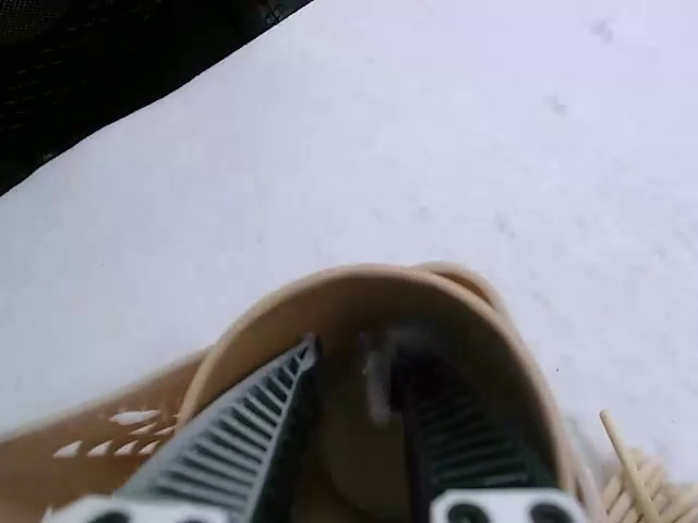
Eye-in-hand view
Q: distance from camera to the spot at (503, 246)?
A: 24.7 cm
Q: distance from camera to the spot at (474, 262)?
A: 24.6 cm
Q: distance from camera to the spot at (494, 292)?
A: 24.1 cm
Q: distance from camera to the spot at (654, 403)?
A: 22.9 cm
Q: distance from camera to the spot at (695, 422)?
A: 22.6 cm
